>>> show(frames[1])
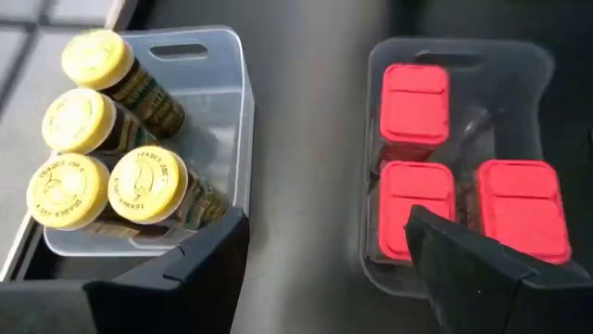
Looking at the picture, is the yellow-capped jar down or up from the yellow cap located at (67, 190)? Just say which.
up
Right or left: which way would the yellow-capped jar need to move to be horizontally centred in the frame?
right
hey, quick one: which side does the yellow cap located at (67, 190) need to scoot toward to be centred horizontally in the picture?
right
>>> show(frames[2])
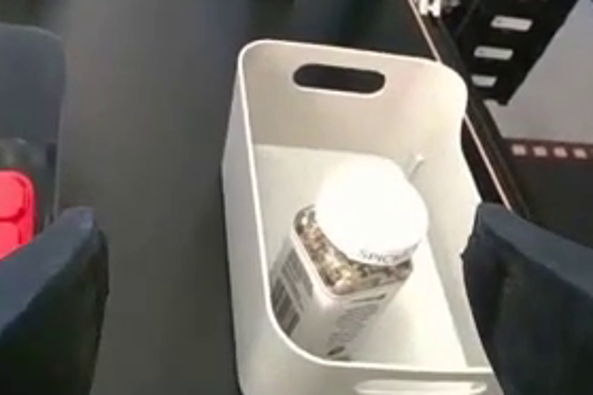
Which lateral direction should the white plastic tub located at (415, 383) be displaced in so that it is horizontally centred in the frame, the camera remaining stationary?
left
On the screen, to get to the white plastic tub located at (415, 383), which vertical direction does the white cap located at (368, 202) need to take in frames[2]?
down
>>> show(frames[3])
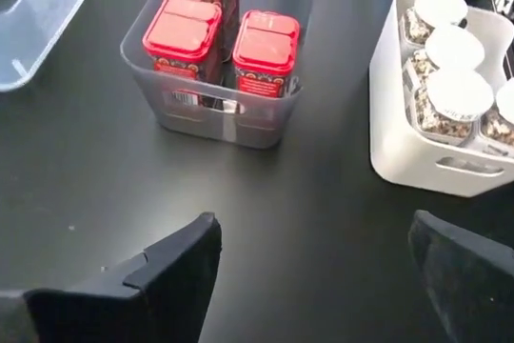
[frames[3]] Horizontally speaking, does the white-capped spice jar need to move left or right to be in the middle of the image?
left
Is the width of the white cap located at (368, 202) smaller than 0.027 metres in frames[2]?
no
